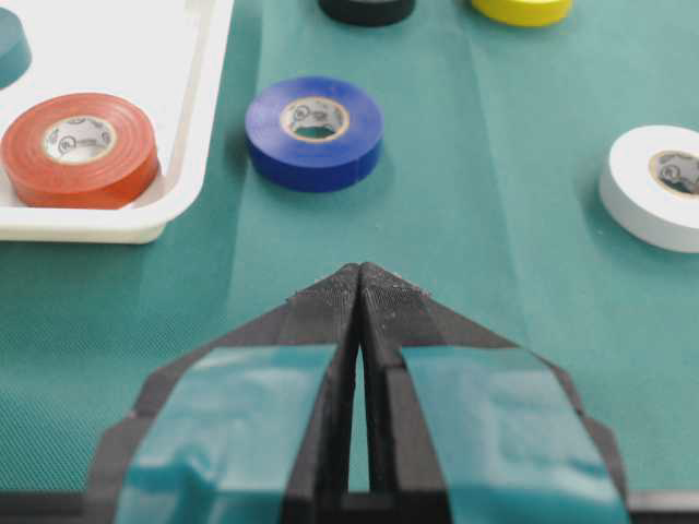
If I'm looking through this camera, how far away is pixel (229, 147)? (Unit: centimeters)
Roughly 38.2 centimeters.
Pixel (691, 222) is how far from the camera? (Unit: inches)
Its depth is about 13.3 inches.
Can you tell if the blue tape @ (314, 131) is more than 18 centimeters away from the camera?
yes
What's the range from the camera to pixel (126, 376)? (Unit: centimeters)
I'd estimate 28.8 centimeters.
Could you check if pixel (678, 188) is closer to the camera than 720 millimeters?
yes
